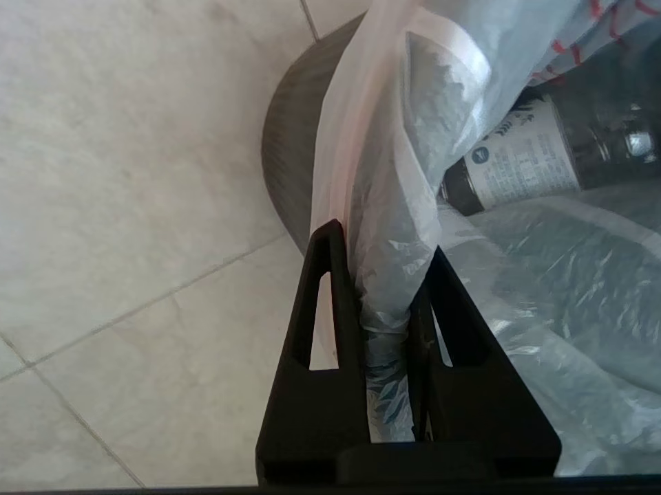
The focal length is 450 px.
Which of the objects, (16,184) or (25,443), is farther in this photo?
(25,443)

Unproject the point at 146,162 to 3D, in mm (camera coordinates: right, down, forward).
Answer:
(-140, -64, 339)

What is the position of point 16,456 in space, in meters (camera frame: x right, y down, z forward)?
(-0.256, 0.170, 0.360)

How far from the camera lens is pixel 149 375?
1.258ft

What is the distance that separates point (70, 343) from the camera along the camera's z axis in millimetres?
353

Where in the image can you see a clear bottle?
[530, 158]

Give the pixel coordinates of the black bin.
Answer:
(287,155)

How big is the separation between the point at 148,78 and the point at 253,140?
0.086 meters

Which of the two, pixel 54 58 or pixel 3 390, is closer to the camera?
pixel 54 58

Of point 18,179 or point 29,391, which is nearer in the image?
point 18,179

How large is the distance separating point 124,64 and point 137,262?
147 millimetres

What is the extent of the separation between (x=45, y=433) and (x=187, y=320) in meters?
0.145

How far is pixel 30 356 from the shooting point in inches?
13.54

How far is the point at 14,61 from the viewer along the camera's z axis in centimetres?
29.4

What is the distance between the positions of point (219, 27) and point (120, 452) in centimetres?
36.5

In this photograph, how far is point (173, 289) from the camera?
0.371m

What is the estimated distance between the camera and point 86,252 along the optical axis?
340 mm

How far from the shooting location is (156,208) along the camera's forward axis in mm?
349

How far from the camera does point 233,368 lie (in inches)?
16.20
